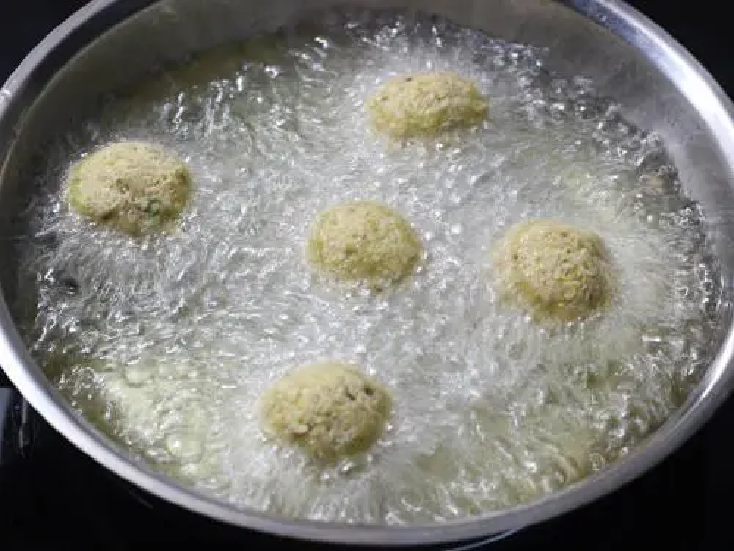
Edge to edge, how wide is the frying falafel ball at x=326, y=410? I'd say 4.2 centimetres.
i need the depth for the frying falafel ball at x=326, y=410 That's 45.5 centimetres.
